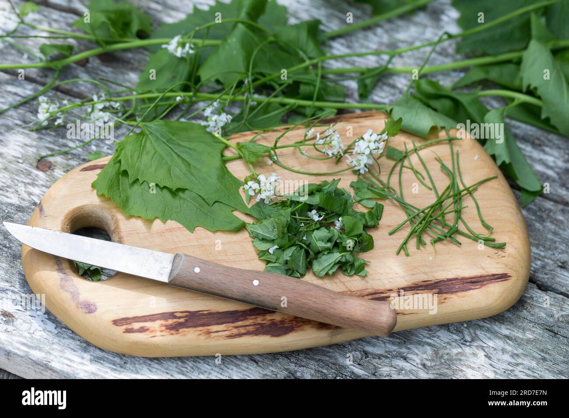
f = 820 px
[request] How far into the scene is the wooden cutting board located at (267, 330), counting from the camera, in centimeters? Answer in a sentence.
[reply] The wooden cutting board located at (267, 330) appears at a camera distance of 42.0 centimetres.
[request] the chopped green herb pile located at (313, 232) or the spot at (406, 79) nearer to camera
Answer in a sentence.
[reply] Of the two, the chopped green herb pile located at (313, 232) and the spot at (406, 79), the one nearest the camera is the chopped green herb pile located at (313, 232).
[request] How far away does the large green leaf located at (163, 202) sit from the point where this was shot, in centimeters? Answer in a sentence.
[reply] The camera is separated from the large green leaf located at (163, 202) by 44.3 centimetres.
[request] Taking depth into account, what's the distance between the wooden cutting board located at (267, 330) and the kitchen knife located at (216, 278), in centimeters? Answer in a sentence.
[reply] Going straight from the wooden cutting board located at (267, 330) to the kitchen knife located at (216, 278) covers 3.8 centimetres.
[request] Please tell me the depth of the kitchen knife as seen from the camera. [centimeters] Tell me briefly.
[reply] The depth of the kitchen knife is 41.1 centimetres.
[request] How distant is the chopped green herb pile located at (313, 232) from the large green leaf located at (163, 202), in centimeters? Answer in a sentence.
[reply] The distance separating the large green leaf located at (163, 202) and the chopped green herb pile located at (313, 232) is roughly 8.3 centimetres.
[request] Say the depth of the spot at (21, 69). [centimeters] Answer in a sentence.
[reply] From the lens, the spot at (21, 69) is about 53.3 centimetres away.
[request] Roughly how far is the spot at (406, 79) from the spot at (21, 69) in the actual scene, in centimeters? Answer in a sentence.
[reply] Measured in 3D, the distance from the spot at (406, 79) to the spot at (21, 69) is 25.7 centimetres.
